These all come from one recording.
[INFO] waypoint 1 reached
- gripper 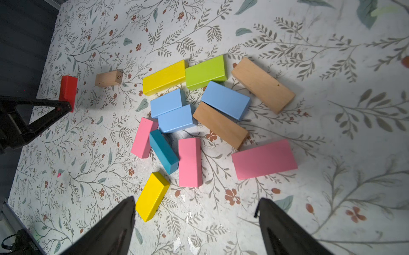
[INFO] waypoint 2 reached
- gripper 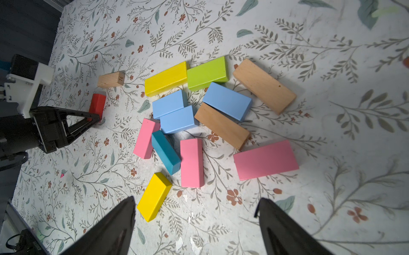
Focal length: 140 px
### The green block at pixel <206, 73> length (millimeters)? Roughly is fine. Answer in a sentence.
A ruler laid along the green block at pixel <206, 73> would read about 61 millimetres.

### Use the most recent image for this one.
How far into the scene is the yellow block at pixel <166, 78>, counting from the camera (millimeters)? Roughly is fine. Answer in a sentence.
Relative to the camera, the yellow block at pixel <166, 78> sits at a depth of 242 millimetres.

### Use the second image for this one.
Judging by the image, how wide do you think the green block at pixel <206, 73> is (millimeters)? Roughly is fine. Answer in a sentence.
The true width of the green block at pixel <206, 73> is 32 millimetres.

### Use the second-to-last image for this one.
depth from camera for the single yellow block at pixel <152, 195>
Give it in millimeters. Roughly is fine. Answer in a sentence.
The single yellow block at pixel <152, 195> sits 210 millimetres from the camera.

